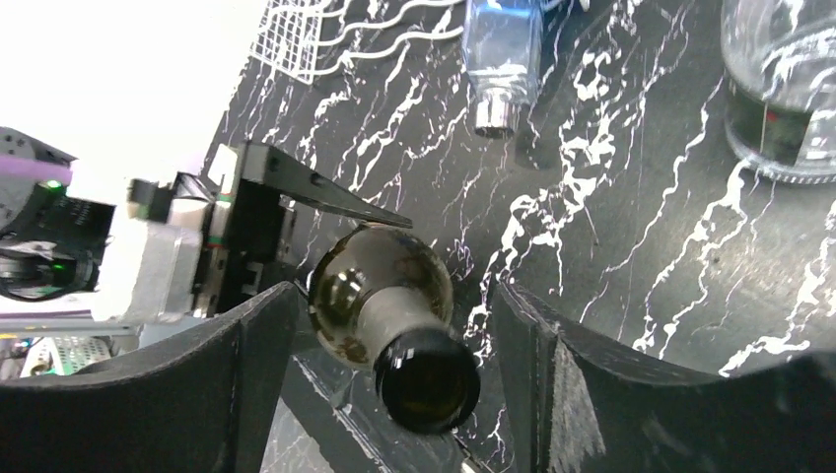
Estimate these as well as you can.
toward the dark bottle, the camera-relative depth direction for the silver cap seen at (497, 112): closer
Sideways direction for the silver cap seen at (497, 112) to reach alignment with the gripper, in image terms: left.
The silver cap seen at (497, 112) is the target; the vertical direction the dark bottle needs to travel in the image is up.
